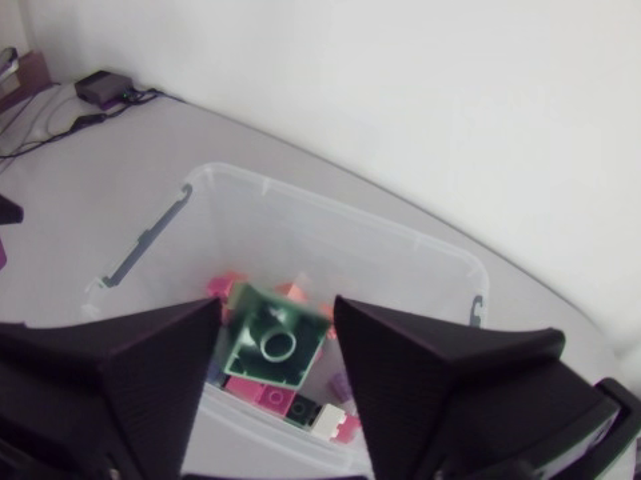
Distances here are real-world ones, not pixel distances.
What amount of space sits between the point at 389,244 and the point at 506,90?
0.960 feet

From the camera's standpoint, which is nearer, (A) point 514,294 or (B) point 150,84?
(A) point 514,294

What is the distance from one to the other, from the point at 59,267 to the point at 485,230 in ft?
2.368

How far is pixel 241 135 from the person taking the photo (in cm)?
59.8

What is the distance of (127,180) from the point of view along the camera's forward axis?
479mm

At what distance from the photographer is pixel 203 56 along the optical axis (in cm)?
54.6

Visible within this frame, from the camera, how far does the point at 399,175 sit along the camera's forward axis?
1.707 feet

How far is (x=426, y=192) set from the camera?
51.3 cm

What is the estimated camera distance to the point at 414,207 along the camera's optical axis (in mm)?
530

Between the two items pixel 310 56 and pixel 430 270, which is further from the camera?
pixel 310 56

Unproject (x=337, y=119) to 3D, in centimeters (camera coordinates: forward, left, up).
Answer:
(50.8, -3.3, 21.2)

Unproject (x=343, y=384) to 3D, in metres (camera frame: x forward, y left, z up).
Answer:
(0.302, -0.029, -0.156)

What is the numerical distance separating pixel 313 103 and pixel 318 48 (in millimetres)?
107

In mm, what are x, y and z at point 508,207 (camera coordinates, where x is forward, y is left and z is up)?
(436, -315, 49)

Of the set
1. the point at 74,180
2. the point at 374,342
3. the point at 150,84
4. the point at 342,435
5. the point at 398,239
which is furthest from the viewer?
the point at 150,84

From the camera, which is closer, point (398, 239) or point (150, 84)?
point (398, 239)

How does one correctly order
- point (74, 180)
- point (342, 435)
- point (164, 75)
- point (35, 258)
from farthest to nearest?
point (164, 75) → point (74, 180) → point (35, 258) → point (342, 435)

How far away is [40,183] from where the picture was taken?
0.443 meters

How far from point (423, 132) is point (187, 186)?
14.25 inches

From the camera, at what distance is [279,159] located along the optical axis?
0.562 m

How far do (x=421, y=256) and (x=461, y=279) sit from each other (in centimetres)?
4.3

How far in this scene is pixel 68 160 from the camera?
0.496m

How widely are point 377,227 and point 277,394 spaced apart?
183mm
